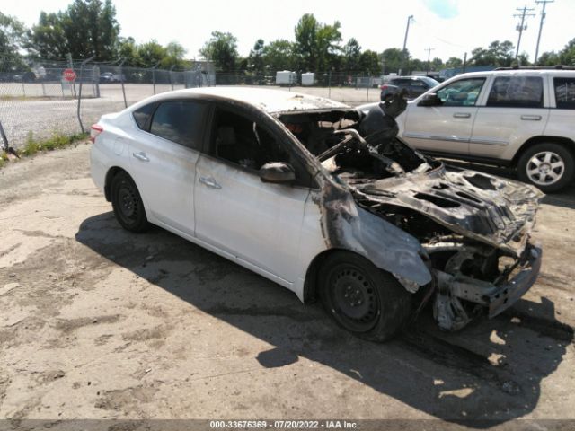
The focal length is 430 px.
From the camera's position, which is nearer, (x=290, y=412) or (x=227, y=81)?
(x=290, y=412)

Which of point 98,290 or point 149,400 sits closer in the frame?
point 149,400

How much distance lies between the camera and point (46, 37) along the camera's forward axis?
7112cm

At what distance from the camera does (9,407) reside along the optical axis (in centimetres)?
259

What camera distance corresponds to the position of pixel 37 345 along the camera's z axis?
316 cm

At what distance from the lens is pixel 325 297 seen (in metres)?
3.37

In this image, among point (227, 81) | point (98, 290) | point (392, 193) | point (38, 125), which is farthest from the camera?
point (227, 81)

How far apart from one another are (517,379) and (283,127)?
2.44 m

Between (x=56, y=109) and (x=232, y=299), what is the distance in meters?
13.9

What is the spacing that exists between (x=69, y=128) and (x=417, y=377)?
39.5 feet

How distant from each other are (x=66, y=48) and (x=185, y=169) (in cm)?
8237

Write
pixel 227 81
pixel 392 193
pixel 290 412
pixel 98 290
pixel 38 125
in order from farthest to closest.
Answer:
pixel 227 81 → pixel 38 125 → pixel 98 290 → pixel 392 193 → pixel 290 412

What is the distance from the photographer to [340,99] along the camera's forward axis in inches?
1081

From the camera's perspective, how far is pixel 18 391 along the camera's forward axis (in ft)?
8.91

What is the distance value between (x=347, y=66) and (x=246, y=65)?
1765 cm

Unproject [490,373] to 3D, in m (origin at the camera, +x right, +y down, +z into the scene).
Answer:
(1.38, 1.07, 2.94)

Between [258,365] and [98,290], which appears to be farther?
[98,290]

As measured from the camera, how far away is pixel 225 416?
2566 millimetres

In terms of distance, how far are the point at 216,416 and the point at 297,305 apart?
4.40 ft

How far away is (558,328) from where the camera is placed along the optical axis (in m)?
3.48

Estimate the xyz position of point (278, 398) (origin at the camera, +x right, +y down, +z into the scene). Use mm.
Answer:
(-53, 1137, 2703)

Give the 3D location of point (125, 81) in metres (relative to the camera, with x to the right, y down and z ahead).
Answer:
(-6.08, -5.04, 16.31)

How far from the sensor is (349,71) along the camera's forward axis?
72375mm
